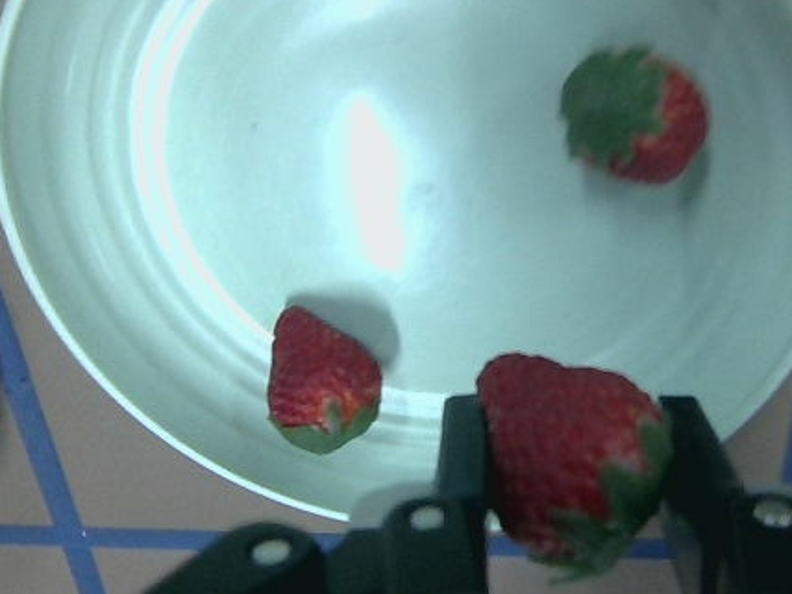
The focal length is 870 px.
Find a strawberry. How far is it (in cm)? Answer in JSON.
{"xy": [580, 437], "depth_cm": 13.6}
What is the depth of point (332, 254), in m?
0.230
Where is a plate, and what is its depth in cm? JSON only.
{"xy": [287, 47], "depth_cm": 20.3}
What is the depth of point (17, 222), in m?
0.204
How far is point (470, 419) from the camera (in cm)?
14.4
